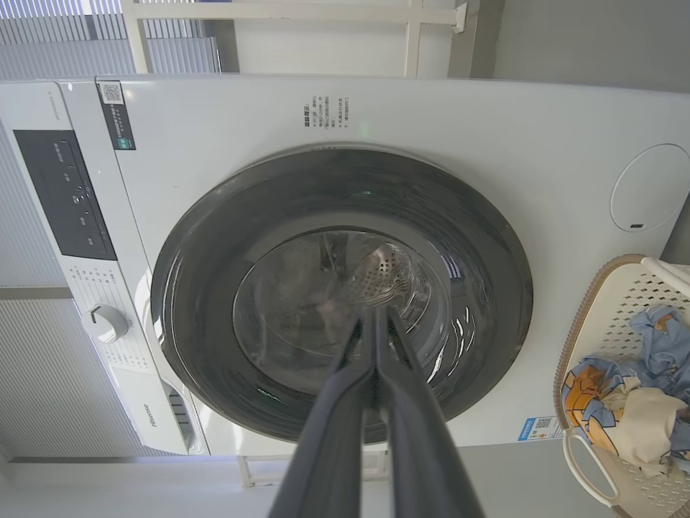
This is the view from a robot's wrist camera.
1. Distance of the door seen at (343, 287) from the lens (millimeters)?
around 493 mm
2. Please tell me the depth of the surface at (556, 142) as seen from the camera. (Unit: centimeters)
around 35.3 cm
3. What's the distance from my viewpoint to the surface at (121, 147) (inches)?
around 14.1 in
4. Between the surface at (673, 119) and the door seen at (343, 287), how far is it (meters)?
around 0.422 m
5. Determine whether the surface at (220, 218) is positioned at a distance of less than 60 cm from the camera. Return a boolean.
true
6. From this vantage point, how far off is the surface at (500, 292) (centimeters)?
around 39.3 cm
